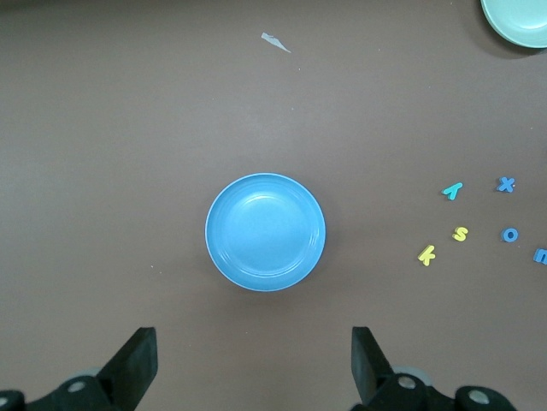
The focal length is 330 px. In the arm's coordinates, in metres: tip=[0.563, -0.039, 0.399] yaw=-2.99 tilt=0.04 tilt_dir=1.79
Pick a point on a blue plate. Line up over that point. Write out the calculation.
Blue plate: pixel (265, 226)
Where the gripper would land: (269, 215)
Gap right in the image ≈ -0.008 m
Gap up in the image ≈ -0.017 m
Image right, in the arm's axes = (cos(yaw), sin(yaw)) = (cos(-2.99), sin(-2.99)) = (-0.989, -0.151)
Image up, in the arm's axes = (-sin(yaw), cos(yaw)) = (0.151, -0.989)
Move = gap right × image right + gap up × image up = -0.008 × (-0.989, -0.151) + (-0.017) × (0.151, -0.989) = (0.005, 0.018) m
Goal = tip + move = (0.563, -0.039) + (0.005, 0.018) = (0.568, -0.021) m
Length of the move = √(0.005² + 0.018²) = 0.019 m
Lined up to begin with (within 0.02 m)? 0.019 < 0.02, so yes
